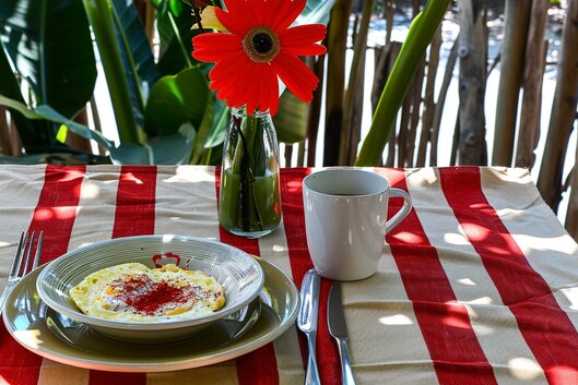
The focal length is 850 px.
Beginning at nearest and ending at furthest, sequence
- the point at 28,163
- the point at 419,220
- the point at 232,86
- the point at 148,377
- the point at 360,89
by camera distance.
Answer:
the point at 148,377, the point at 232,86, the point at 419,220, the point at 28,163, the point at 360,89

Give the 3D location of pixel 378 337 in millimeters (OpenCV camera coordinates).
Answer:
(91, 147, 864)

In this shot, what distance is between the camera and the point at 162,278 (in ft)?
2.91

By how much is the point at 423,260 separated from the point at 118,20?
1.47 meters

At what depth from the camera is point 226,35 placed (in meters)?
0.90

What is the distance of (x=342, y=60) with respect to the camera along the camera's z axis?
2.30m

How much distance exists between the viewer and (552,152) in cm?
222

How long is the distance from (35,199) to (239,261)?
42 centimetres

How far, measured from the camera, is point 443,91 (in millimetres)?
2371

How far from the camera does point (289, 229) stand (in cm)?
114

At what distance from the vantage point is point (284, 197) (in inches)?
49.6

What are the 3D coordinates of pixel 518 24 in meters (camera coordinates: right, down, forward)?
(0.58, -0.43, 2.17)

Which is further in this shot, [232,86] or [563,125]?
[563,125]

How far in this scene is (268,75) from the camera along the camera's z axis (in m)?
0.92

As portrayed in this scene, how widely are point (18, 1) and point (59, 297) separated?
1503 mm

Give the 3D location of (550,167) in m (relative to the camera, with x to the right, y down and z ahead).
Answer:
(0.69, -0.07, 2.24)

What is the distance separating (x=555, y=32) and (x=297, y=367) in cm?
405

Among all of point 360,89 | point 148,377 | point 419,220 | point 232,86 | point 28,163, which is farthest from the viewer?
point 360,89

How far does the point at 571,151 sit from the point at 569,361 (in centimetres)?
284

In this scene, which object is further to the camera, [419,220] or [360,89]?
[360,89]

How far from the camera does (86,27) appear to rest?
216 centimetres

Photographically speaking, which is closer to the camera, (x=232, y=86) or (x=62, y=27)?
(x=232, y=86)

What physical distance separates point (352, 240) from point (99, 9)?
4.11ft
